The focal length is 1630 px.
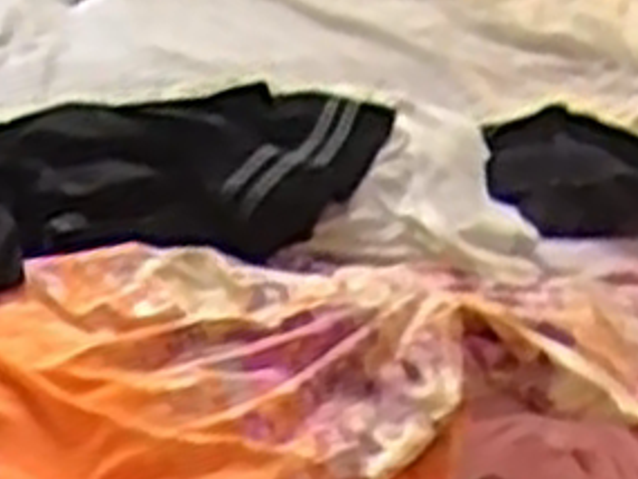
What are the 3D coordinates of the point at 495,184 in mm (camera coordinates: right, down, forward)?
(144, -45, 1362)

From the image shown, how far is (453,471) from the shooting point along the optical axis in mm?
992

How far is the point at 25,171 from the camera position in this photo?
3.937 feet

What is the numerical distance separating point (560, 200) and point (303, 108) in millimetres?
226

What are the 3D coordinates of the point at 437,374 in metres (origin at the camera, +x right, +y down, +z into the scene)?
(0.072, 0.084, 1.027)

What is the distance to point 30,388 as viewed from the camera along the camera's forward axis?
39.68 inches

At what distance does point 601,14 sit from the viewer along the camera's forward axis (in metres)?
1.860

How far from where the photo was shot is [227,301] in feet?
3.636

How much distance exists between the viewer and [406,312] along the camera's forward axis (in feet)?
3.555

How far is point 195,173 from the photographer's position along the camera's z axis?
1229 millimetres

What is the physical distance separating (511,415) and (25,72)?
31.64 inches

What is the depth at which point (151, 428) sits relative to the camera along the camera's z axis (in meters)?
0.976

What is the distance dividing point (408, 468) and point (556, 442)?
13.7 cm

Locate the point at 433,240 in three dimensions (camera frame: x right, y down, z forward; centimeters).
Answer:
(8.8, 0.1, 129.4)

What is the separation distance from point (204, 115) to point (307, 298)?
256mm

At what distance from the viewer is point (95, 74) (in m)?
1.686
